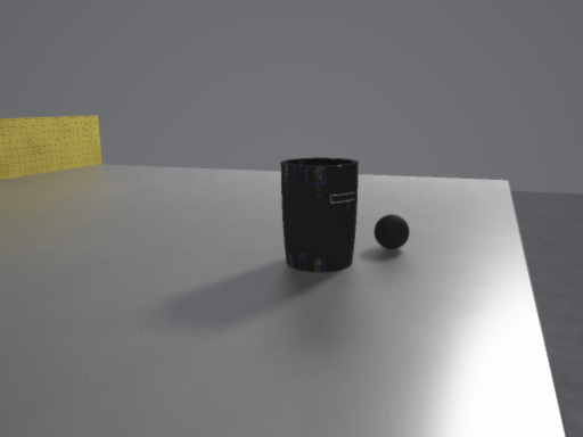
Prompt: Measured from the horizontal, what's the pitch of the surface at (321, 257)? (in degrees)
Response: 85

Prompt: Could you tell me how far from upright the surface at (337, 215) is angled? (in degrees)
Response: 2

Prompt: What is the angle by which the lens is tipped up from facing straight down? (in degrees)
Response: 77

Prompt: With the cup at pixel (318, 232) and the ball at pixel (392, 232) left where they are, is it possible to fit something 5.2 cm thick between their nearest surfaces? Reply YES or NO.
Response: NO

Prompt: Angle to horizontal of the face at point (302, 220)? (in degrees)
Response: 88

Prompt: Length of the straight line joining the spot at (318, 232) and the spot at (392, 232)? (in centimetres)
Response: 9.1

